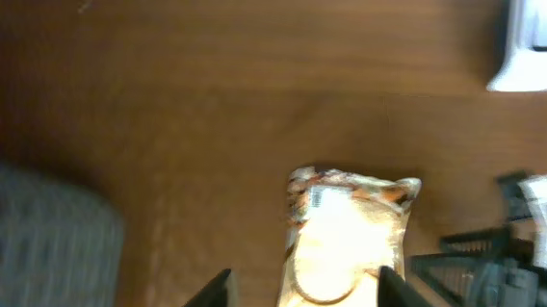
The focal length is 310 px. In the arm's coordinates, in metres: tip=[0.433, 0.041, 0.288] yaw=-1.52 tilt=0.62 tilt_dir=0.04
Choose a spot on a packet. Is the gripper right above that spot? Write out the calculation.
Packet: pixel (350, 207)
Going straight down, the gripper lands at: (305, 240)
Gap right in the image ≈ 0.052 m
Gap up in the image ≈ 0.039 m
Image right, in the arm's axes = (cos(yaw), sin(yaw)) = (cos(-1.52), sin(-1.52)) = (0.051, -0.999)
Image up, in the arm's axes = (-sin(yaw), cos(yaw)) = (0.999, 0.051)
Move = gap right · image right + gap up · image up = 0.052 · (0.051, -0.999) + 0.039 · (0.999, 0.051) = (0.042, -0.050) m
Goal = tip + move = (0.433, 0.041) + (0.042, -0.050) = (0.475, -0.009) m
Distance to move = √(0.042² + (-0.050)²) = 0.065 m
Lined up (within 0.02 m)? 0.065 ≥ 0.02, so no
